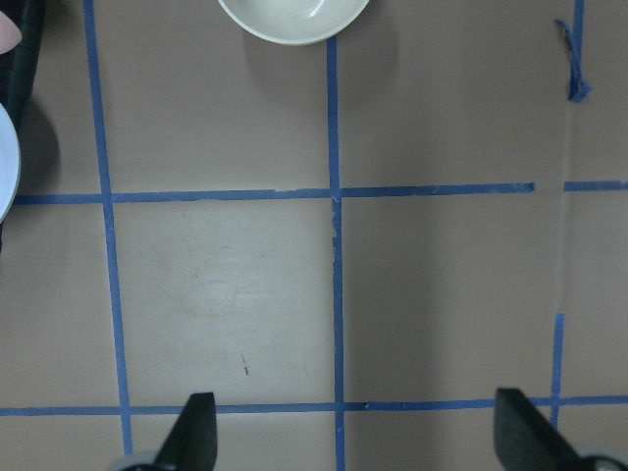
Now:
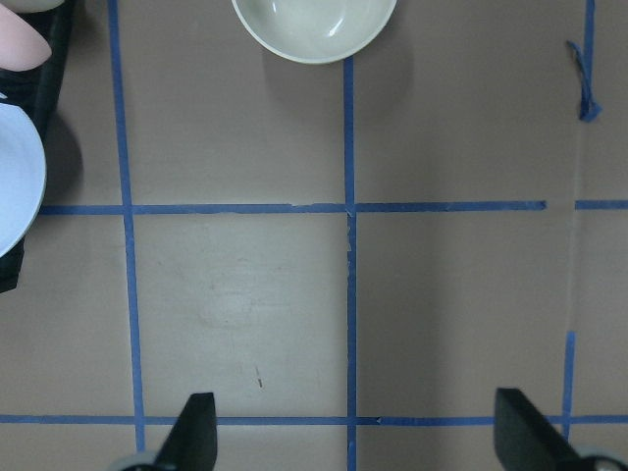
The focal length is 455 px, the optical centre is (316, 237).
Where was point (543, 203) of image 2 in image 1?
[531, 185]
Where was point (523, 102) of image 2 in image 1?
[510, 82]
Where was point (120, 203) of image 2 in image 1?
[99, 192]
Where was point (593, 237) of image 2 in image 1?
[581, 220]
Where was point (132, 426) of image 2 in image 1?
[118, 416]
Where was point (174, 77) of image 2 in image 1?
[151, 60]
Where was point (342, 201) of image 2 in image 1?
[327, 186]
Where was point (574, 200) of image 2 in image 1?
[563, 182]
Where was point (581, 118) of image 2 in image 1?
[570, 98]
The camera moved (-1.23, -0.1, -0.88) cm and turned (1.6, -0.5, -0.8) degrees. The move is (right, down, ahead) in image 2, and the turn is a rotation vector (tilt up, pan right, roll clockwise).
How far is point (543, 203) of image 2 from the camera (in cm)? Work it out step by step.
In image 1: (531, 185)
Lens distortion: small
With the camera's turn undone = (531, 185) rotated by (-1.6, 0.5, 0.8) degrees = (536, 201)
Shift in x = 536 - 543 = -7 px, too small to triangulate
Depth ≈ 48.2 cm
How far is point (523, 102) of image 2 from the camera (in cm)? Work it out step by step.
In image 1: (510, 82)
Lens distortion: small
With the camera's turn undone = (510, 82) rotated by (-1.6, 0.5, 0.8) degrees = (515, 98)
Shift in x = 515 - 523 = -8 px, too small to triangulate
Depth ≈ 47.0 cm
